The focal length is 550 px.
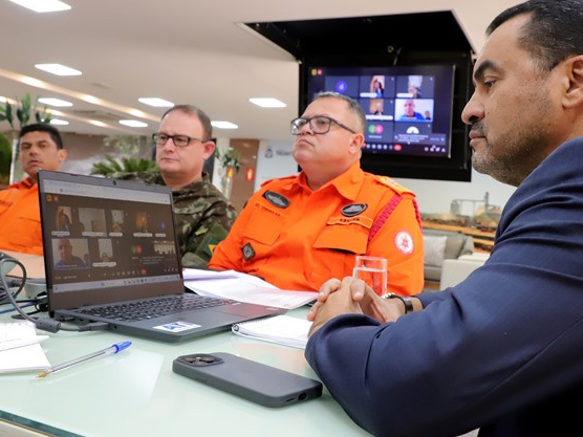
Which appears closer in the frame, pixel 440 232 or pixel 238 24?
pixel 238 24

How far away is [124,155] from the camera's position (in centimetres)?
1419

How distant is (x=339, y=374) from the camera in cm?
64

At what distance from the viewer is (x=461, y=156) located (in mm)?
3746

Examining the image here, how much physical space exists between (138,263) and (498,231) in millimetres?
748

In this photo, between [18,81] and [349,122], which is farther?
[18,81]

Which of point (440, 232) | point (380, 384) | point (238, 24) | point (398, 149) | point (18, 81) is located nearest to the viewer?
point (380, 384)

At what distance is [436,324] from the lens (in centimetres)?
58

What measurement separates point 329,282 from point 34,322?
1.56ft

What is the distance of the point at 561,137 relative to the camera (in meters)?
0.83

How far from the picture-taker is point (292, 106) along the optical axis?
358 inches

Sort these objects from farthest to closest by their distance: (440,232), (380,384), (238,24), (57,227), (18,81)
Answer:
(18,81)
(440,232)
(238,24)
(57,227)
(380,384)

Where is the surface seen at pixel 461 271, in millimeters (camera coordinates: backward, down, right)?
(-3990, 394, 1255)

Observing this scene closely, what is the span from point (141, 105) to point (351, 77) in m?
7.03

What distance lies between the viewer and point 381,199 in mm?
1921

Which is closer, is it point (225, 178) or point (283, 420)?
point (283, 420)

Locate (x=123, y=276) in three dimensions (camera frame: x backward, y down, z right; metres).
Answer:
(-1.14, 0.11, -0.33)

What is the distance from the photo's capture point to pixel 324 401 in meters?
0.67

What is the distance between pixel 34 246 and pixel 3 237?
7.9 inches

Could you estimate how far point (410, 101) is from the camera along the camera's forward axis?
3.87 meters

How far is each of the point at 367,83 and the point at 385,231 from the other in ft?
8.01

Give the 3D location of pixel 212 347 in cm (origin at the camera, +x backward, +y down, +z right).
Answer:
(-88, 20, -12)

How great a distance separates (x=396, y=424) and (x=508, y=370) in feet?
0.41
